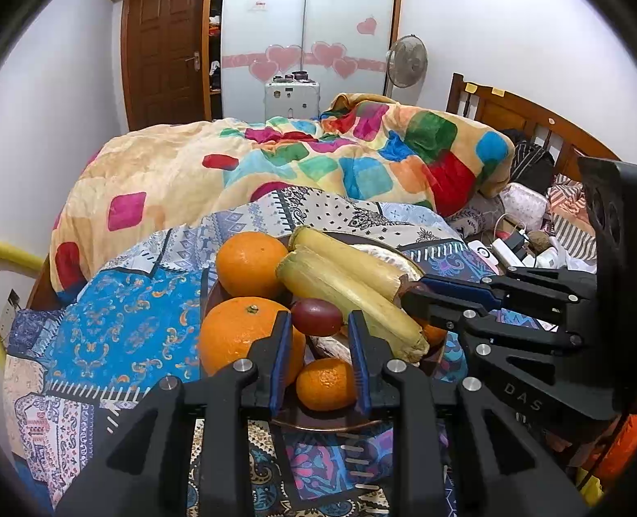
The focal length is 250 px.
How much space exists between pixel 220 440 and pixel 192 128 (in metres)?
0.913

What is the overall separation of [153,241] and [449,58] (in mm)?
1903

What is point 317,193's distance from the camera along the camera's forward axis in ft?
1.353

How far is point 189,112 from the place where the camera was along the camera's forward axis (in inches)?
74.19

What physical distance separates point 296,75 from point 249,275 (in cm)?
173.9

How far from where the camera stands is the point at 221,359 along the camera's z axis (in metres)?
0.118

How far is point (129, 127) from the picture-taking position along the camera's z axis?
171.8 cm

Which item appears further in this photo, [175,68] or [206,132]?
[175,68]

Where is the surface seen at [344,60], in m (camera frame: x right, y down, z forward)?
(0.198, -1.576, 1.527)

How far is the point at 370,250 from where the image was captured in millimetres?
225

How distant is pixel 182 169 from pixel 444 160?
618mm

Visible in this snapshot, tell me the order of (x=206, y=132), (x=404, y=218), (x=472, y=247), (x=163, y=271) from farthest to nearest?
(x=206, y=132)
(x=472, y=247)
(x=404, y=218)
(x=163, y=271)

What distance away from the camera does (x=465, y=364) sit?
0.170 m

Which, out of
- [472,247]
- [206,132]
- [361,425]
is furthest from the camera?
[206,132]

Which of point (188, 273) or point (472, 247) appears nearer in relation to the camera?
point (188, 273)

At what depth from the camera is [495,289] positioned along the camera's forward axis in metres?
0.128

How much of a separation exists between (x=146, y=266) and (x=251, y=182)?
216 mm

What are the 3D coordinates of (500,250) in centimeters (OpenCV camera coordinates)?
(48.6, -1.9, 54.2)

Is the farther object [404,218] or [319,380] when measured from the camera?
[404,218]

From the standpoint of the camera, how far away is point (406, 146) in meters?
0.620

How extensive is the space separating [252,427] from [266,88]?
1.702 metres

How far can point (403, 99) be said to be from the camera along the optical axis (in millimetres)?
1640

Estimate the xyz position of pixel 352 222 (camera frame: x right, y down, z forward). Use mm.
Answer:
(52, -55, 376)
